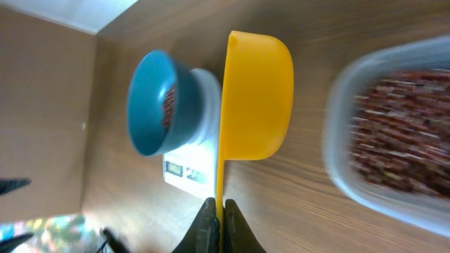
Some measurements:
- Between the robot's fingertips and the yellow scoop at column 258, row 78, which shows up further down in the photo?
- the robot's fingertips
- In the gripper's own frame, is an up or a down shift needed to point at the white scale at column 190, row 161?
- down
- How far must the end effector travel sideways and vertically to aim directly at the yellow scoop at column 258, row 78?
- 15 mm right, 48 mm up
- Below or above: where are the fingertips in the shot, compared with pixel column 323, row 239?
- above
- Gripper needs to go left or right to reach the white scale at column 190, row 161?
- left
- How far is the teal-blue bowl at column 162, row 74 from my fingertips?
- 361 mm
